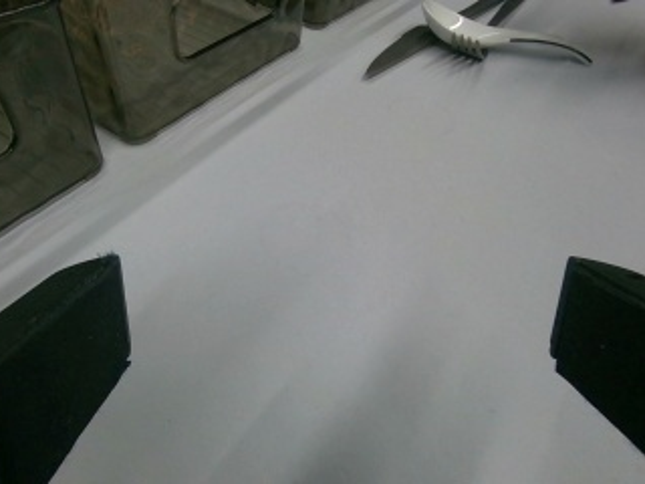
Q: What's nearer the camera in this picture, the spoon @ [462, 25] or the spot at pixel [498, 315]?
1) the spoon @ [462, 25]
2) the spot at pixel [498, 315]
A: 2) the spot at pixel [498, 315]
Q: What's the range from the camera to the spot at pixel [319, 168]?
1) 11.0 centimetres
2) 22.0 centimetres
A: 2) 22.0 centimetres
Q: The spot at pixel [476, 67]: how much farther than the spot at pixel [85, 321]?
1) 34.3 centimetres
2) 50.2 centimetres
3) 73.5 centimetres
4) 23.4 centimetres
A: 4) 23.4 centimetres
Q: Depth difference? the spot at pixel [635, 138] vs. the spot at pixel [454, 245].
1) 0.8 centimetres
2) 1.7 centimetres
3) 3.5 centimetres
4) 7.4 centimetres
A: 4) 7.4 centimetres
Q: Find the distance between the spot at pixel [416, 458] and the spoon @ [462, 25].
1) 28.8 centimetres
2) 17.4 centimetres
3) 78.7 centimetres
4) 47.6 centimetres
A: 1) 28.8 centimetres
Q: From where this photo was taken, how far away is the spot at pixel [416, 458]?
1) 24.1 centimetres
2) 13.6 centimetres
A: 2) 13.6 centimetres
